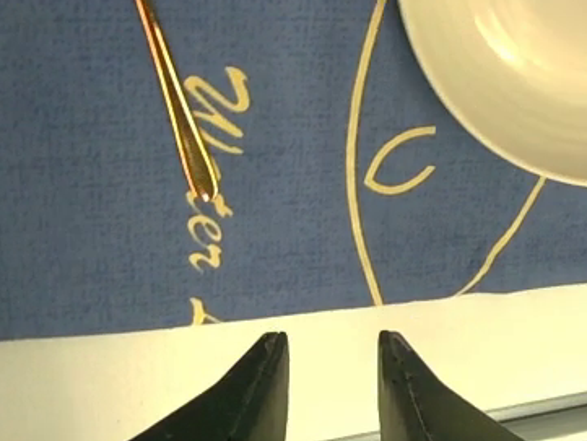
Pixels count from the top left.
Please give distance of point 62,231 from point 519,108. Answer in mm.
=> 199 millimetres
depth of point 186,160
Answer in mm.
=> 264 millimetres
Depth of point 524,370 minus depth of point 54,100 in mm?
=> 106 millimetres
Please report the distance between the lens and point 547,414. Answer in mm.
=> 369 millimetres
